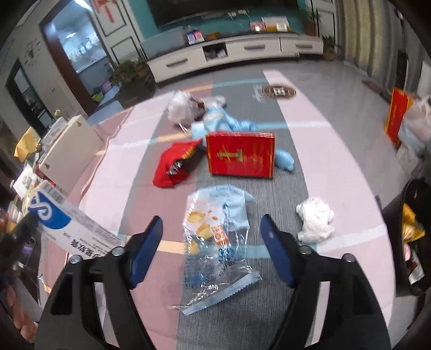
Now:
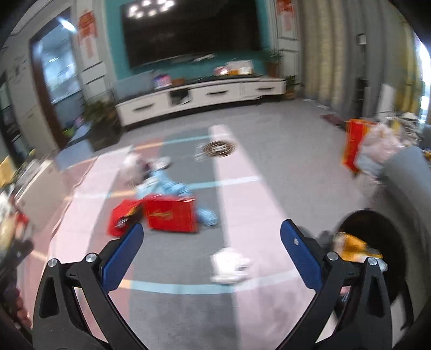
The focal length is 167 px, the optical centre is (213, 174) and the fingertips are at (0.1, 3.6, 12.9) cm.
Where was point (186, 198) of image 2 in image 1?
[264, 134]
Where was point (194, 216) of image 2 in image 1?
[273, 157]
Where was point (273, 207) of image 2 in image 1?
[349, 156]
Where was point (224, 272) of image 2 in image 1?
[317, 226]
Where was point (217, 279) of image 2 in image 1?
[308, 235]
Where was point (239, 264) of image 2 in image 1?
[329, 217]
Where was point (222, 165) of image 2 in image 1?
[287, 107]
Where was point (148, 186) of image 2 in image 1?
[208, 124]
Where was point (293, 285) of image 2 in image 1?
[381, 244]
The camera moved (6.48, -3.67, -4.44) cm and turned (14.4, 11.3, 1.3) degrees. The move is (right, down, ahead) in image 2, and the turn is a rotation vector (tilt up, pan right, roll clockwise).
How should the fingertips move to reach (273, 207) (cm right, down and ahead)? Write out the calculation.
In image 1: (349, 156)
Lens distortion: too large to triangulate
Estimated depth ≈ 28.4 cm
Right of the camera ≈ 10.9 cm
Down from the camera ≈ 5.9 cm
From the fingertips = (right, down, depth) - fingertips = (10.9, 5.9, 28.4) - (0.1, 3.6, 12.9) = (10.8, 2.3, 15.5) cm
Would the fingertips close on that exact spot? no
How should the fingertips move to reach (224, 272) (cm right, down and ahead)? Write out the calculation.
In image 1: (317, 226)
Lens distortion: too large to triangulate
Estimated depth ≈ 18.3 cm
Right of the camera ≈ 1.3 cm
Down from the camera ≈ 12.2 cm
From the fingertips = (right, down, depth) - fingertips = (1.3, 12.2, 18.3) - (0.1, 3.6, 12.9) = (1.2, 8.6, 5.4) cm
Would the fingertips close on that exact spot? no
